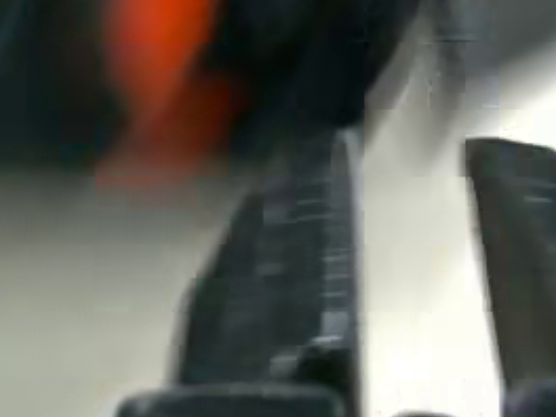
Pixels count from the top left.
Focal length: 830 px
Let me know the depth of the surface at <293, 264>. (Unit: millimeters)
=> Looks like 79mm.
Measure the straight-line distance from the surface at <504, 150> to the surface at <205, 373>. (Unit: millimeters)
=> About 46mm, straight-line.
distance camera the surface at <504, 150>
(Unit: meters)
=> 0.098m from the camera.
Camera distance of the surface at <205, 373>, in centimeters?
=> I'd estimate 7.2cm.
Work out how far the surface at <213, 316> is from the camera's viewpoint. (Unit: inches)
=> 2.9in.
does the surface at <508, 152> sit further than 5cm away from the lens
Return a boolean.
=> true
